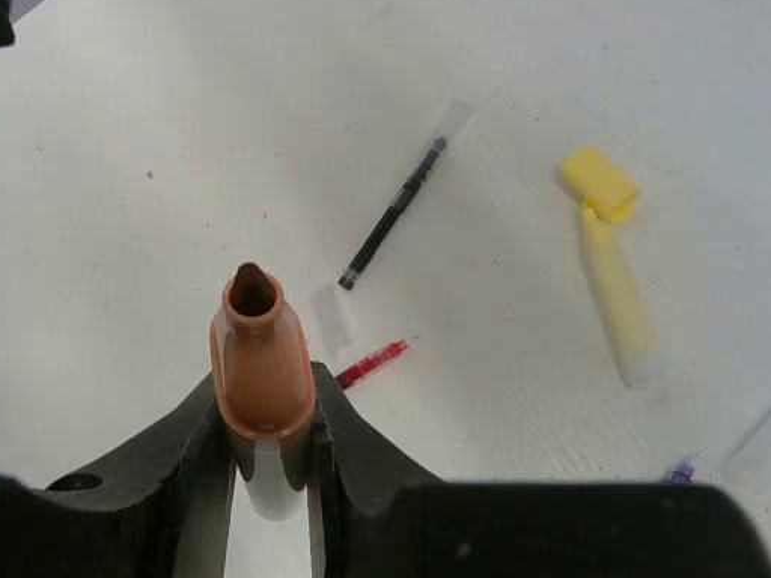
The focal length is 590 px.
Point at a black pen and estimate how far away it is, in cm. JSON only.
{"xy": [457, 118], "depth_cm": 37.7}
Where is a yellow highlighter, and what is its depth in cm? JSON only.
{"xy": [610, 279], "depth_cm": 31.6}
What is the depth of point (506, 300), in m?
0.334
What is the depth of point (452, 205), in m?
0.360
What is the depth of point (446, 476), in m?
0.317
